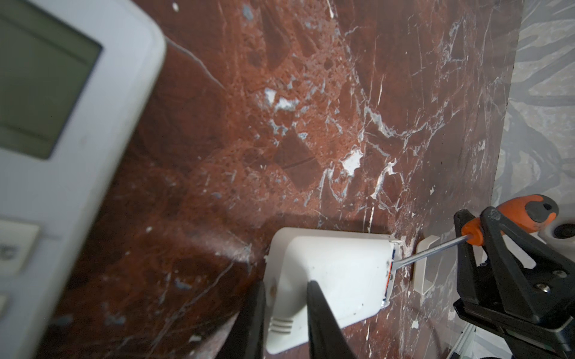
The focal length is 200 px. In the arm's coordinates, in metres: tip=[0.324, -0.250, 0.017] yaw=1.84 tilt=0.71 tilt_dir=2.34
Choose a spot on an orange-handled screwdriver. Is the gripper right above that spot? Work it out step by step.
Orange-handled screwdriver: pixel (513, 214)
Where the gripper would land: (284, 295)
Gap right in the picture ≈ 0.230 m
Gap up in the picture ≈ 0.005 m
Picture right, in the arm's axes = (cos(yaw), sin(yaw)) = (cos(1.84), sin(1.84)) = (-0.266, 0.964)
Picture up, in the arm's axes = (-sin(yaw), cos(yaw)) = (-0.964, -0.266)
Move = gap right × picture right + gap up × picture up = 0.230 × (-0.266, 0.964) + 0.005 × (-0.964, -0.266) = (-0.066, 0.220) m
Goal = tip + move = (0.324, -0.250) + (-0.066, 0.220) = (0.258, -0.030) m
Distance to move = √((-0.066)² + 0.220²) = 0.230 m
Lined up (within 0.02 m)? 0.230 ≥ 0.02, so no
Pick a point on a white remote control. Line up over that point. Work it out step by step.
White remote control: pixel (329, 273)
Where the gripper would land: (284, 295)
Gap right in the picture ≈ 0.026 m
Gap up in the picture ≈ 0.003 m
Picture right, in the arm's axes = (cos(yaw), sin(yaw)) = (cos(1.84), sin(1.84)) = (-0.266, 0.964)
Picture up, in the arm's axes = (-sin(yaw), cos(yaw)) = (-0.964, -0.266)
Move = gap right × picture right + gap up × picture up = 0.026 × (-0.266, 0.964) + 0.003 × (-0.964, -0.266) = (-0.010, 0.024) m
Goal = tip + move = (0.324, -0.250) + (-0.010, 0.024) = (0.314, -0.226) m
Distance to move = √((-0.010)² + 0.024²) = 0.026 m
Lined up already (within 0.02 m)? 0.026 ≥ 0.02, so no
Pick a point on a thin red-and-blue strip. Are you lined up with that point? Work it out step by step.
Thin red-and-blue strip: pixel (389, 277)
Where the gripper would land: (284, 295)
Gap right in the picture ≈ 0.091 m
Gap up in the picture ≈ -0.024 m, ignoring height (the point only appears above the landing spot because of the viewpoint)
Picture right, in the arm's axes = (cos(yaw), sin(yaw)) = (cos(1.84), sin(1.84)) = (-0.266, 0.964)
Picture up, in the arm's axes = (-sin(yaw), cos(yaw)) = (-0.964, -0.266)
Move = gap right × picture right + gap up × picture up = 0.091 × (-0.266, 0.964) + (-0.024) × (-0.964, -0.266) = (-0.001, 0.094) m
Goal = tip + move = (0.324, -0.250) + (-0.001, 0.094) = (0.323, -0.156) m
Distance to move = √((-0.001)² + 0.094²) = 0.094 m
Lined up (within 0.02 m)? 0.094 ≥ 0.02, so no
